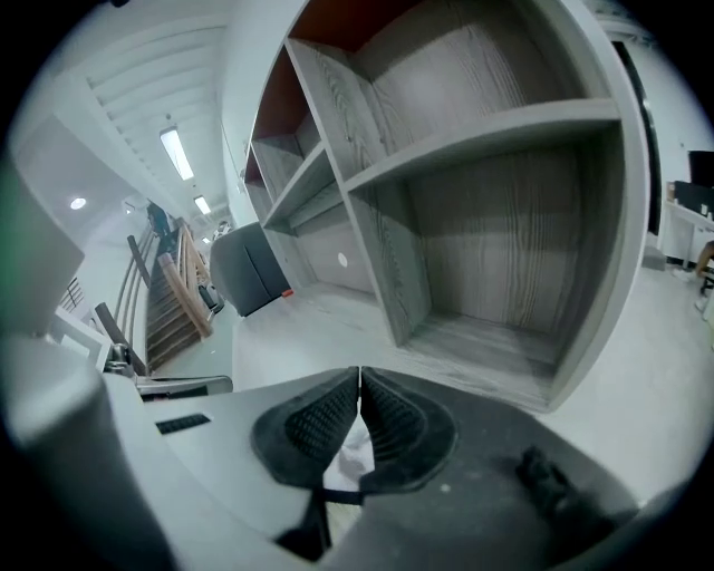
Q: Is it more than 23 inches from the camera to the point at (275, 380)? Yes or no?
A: No
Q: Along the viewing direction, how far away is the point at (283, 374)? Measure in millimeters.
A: Around 311 millimeters.
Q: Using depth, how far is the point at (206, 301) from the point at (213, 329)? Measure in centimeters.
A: Looks like 98.1 centimeters.
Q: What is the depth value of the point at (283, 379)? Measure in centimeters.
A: 29.7 centimeters, roughly.
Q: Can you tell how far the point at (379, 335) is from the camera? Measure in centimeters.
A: About 33.7 centimeters.
